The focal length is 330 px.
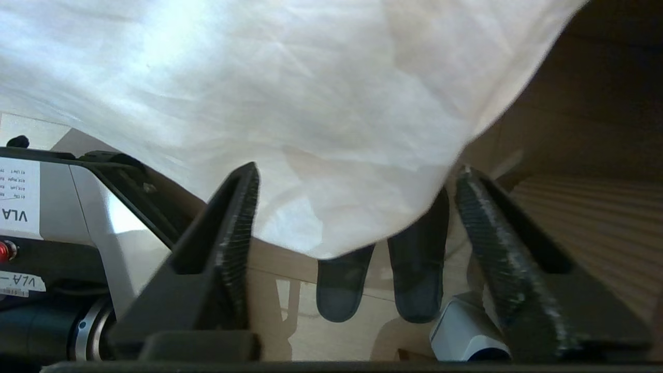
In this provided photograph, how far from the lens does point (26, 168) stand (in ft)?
1.295

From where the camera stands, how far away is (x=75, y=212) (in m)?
0.396

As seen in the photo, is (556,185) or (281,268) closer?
(556,185)

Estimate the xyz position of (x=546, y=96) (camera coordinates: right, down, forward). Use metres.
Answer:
(0.366, -0.158, 0.567)

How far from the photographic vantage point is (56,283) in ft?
1.376

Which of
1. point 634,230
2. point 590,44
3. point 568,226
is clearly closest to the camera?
point 634,230

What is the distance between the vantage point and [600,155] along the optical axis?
570 mm

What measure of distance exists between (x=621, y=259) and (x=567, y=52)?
42.8cm

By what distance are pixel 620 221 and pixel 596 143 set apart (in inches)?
13.95

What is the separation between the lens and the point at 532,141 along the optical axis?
0.577 meters

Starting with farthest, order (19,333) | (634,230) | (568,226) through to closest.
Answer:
(19,333) → (568,226) → (634,230)

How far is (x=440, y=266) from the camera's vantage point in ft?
1.975

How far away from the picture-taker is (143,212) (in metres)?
0.400

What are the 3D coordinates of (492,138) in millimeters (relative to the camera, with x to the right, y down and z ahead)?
(281, -88, 585)

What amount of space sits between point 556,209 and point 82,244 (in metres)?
0.568

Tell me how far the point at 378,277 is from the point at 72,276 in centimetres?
45.7

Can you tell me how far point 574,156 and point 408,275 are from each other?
356 millimetres

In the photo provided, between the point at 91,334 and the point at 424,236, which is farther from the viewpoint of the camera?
the point at 424,236

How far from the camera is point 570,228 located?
353 mm

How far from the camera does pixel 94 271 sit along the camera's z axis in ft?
1.338

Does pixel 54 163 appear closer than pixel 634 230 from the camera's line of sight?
No

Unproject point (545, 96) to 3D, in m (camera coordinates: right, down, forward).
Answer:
(0.365, -0.158, 0.567)

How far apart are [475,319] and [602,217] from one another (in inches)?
11.13
